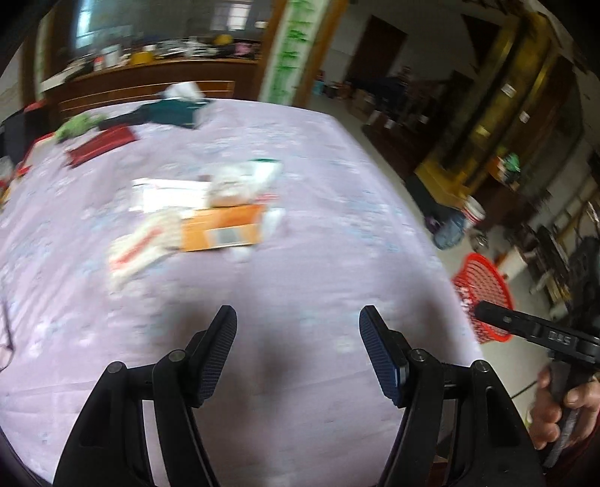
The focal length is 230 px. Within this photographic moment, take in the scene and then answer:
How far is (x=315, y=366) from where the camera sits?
219mm

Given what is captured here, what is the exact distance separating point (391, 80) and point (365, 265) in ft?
10.36

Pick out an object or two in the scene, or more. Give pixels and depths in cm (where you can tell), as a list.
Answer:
- orange box (221, 229): 23.3 cm
- lilac flowered cloth (300, 262): 29.6 cm
- wooden sideboard (150, 82): 65.9 cm
- red flat case (101, 144)
- dark green tissue box (176, 111): 39.3 cm

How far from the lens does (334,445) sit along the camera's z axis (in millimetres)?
165

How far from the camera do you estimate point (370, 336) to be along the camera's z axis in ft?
0.32

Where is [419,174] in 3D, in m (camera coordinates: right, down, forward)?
(1.199, -0.746, 1.979)

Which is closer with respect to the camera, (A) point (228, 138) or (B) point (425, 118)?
(A) point (228, 138)

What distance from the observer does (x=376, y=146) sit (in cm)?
267.6

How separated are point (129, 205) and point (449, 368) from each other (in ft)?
1.26

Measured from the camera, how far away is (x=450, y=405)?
0.680 feet

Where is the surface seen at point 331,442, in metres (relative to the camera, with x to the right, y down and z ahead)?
(0.032, 0.192, 0.167)

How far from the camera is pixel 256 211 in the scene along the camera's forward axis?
0.817 ft

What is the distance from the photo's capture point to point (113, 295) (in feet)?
0.64

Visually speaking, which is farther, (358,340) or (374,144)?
(374,144)

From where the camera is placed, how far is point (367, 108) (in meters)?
3.01

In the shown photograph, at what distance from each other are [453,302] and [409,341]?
135 millimetres

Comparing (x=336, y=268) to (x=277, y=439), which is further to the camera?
(x=336, y=268)

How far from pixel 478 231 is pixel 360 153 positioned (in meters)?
2.60
